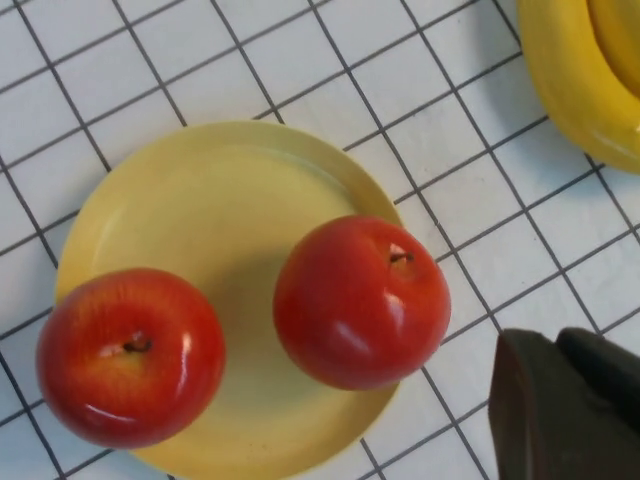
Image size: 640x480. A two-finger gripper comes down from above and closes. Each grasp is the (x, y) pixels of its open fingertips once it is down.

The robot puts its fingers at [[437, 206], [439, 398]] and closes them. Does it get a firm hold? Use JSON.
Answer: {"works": false, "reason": "slips"}

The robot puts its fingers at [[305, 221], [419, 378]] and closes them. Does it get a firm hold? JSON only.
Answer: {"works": true}

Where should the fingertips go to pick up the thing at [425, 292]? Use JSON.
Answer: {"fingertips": [[334, 208], [385, 396]]}

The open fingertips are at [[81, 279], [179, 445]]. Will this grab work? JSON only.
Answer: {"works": true}

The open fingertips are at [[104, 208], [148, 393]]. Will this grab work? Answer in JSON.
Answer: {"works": false, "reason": "finger_hits_object"}

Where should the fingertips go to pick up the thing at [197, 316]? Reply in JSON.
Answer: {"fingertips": [[120, 261], [160, 451]]}

